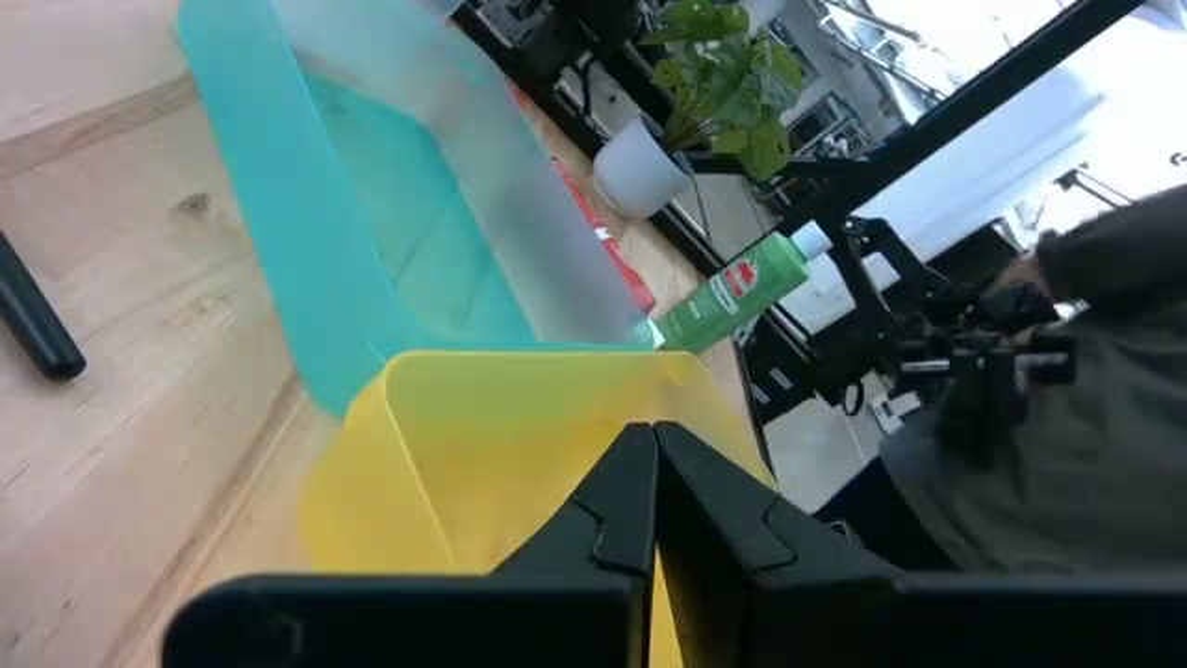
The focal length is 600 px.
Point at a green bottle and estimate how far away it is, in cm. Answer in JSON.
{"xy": [765, 275], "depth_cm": 49.4}
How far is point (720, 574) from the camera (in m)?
0.067
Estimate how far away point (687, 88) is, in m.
0.592
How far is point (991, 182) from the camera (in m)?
2.848
